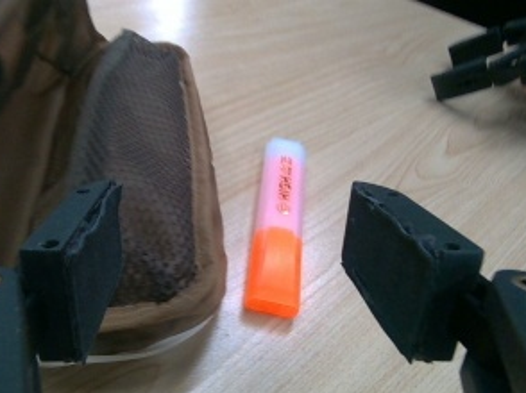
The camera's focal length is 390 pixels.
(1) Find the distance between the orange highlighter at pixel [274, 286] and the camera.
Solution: 175 mm
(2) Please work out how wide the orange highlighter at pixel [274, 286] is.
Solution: 23 mm
